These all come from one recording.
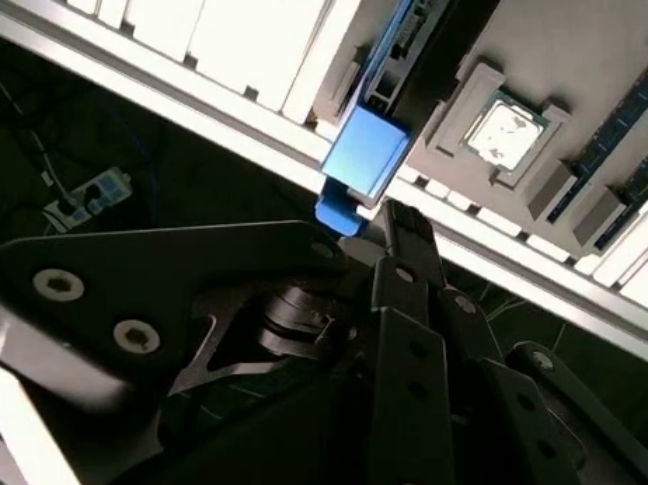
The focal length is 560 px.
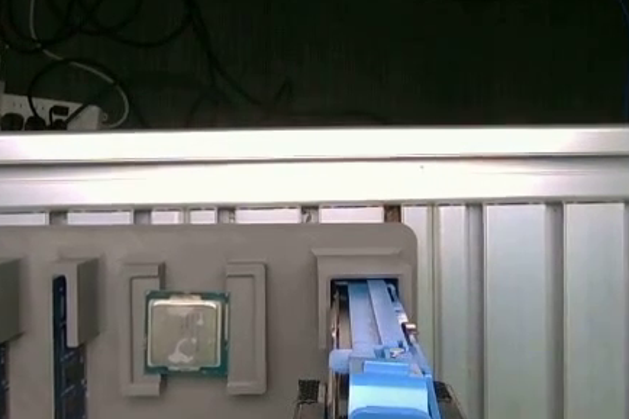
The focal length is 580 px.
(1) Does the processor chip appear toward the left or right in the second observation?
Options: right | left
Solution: left
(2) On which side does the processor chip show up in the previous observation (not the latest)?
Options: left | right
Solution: right
